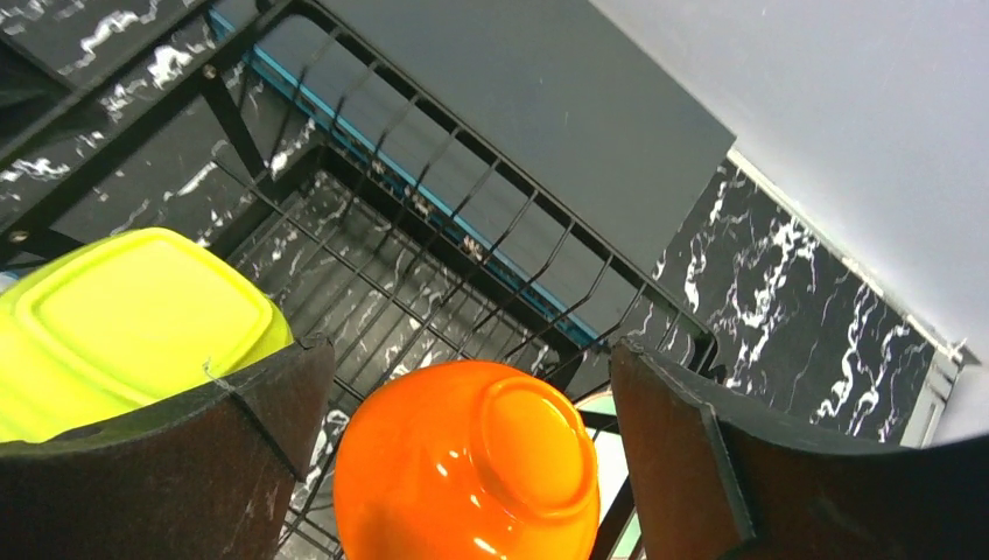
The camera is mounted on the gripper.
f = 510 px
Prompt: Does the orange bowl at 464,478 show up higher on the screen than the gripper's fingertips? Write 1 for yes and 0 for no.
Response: 0

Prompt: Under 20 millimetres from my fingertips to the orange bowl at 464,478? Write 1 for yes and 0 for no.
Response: 0

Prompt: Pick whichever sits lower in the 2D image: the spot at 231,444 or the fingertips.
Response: the spot at 231,444

